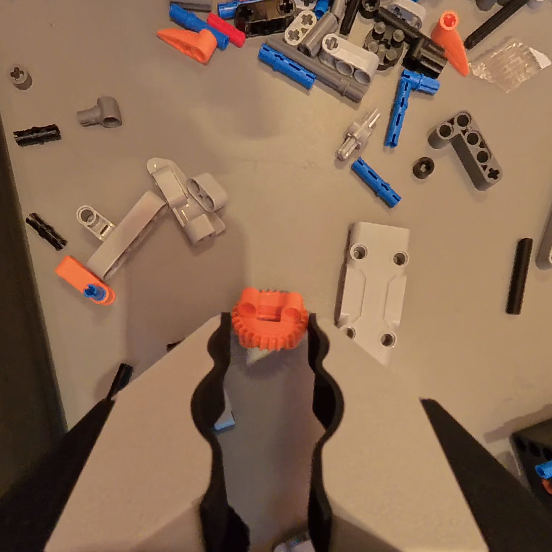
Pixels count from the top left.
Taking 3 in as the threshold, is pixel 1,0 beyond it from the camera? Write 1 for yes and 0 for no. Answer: 1
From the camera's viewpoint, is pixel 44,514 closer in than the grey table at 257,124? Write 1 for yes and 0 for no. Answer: 1
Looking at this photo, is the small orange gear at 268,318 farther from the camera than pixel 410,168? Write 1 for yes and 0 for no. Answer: 0
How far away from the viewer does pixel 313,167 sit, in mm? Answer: 178
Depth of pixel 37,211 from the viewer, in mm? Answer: 169
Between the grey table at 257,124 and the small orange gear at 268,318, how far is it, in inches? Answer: 3.1
